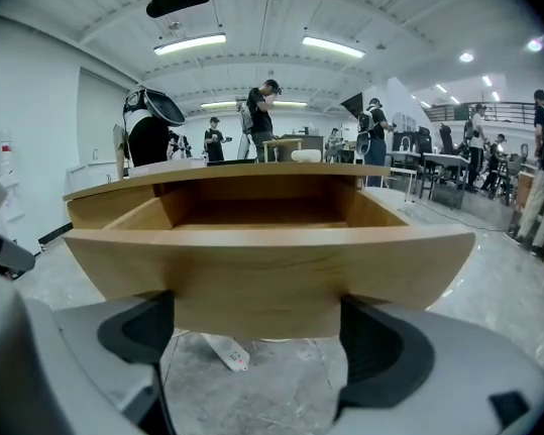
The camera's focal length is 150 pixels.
Estimate how far from the lens the white power strip at (223,352) is. -> The camera is 28.9 cm from the white power strip at (223,352).
Find the distance between the white power strip at (223,352) and the surface at (279,108). -> Roughly 656.9 cm in a straight line.
what depth is the surface at (224,213) at -> Estimated at 29.2 cm.
Can you estimate how far the surface at (199,352) is from the surface at (340,151)? -> roughly 529.5 cm
farther from camera: the surface at (245,281) or the surface at (340,151)? -> The surface at (340,151) is deeper.
Out of the surface at (240,96) and the surface at (279,108), which is closer in? -> Closer: the surface at (240,96)
What's the camera's distance to the surface at (199,352)? -> 29.7 cm.
Quick one: depth of the surface at (223,257)? -> Somewhere near 6.6 cm.
